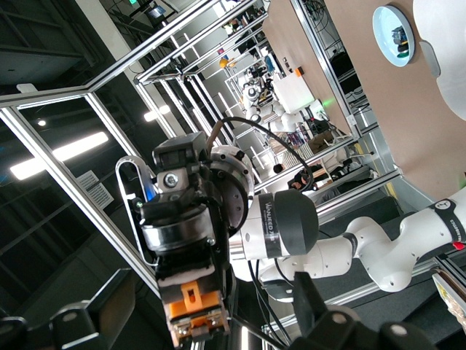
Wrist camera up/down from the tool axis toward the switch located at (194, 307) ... Down.
